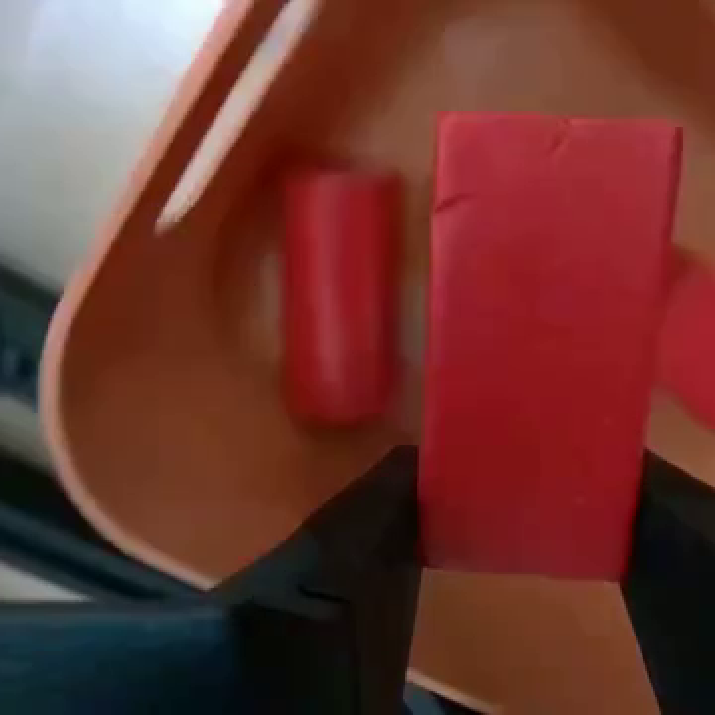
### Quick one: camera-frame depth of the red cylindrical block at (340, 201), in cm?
Roughly 14.5 cm.

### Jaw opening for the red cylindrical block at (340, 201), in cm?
About 2.7 cm across.

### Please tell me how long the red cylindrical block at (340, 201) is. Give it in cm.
My estimate is 6.2 cm.

